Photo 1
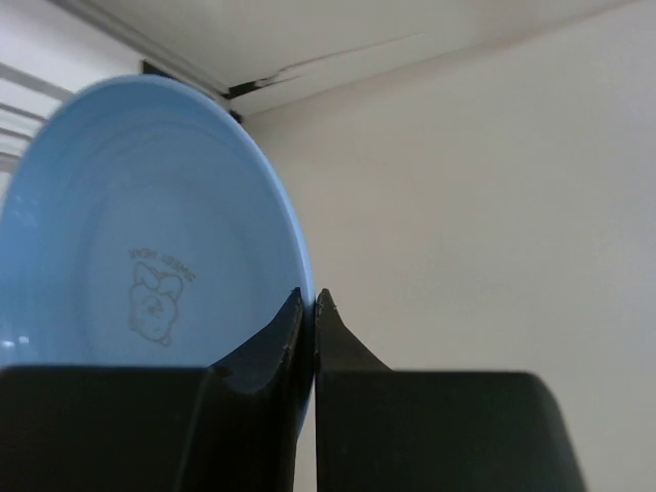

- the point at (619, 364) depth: 39.6 cm.
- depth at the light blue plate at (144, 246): 20.3 cm.
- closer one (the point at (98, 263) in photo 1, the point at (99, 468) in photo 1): The point at (99, 468) in photo 1.
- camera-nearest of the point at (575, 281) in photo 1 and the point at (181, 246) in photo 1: The point at (181, 246) in photo 1.
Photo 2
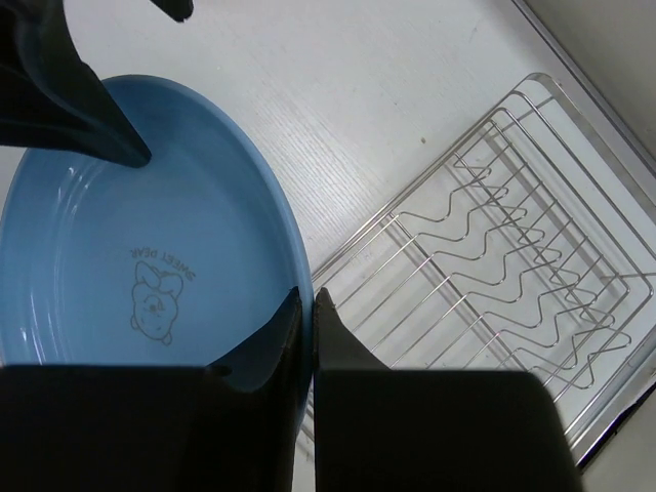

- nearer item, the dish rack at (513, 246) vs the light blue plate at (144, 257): The light blue plate.
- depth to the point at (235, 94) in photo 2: 45.4 cm.
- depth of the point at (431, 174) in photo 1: 48.7 cm.
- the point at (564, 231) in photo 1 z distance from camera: 42.3 cm.
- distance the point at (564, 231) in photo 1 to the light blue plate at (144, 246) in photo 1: 40.9 cm.
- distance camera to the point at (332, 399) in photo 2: 3.3 cm.
